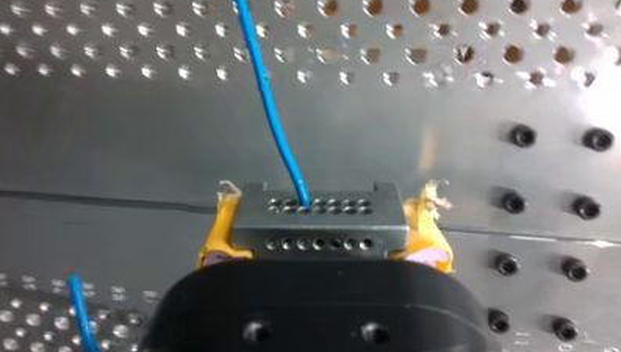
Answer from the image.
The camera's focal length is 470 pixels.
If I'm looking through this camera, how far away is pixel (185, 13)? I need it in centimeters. 23.0 cm
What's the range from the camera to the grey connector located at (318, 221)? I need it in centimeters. 11.4 cm
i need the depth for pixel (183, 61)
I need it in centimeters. 23.6 cm
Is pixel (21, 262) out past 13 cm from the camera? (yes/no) yes
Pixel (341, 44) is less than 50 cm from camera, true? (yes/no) yes
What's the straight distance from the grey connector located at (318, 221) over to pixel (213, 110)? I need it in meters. 0.142 m
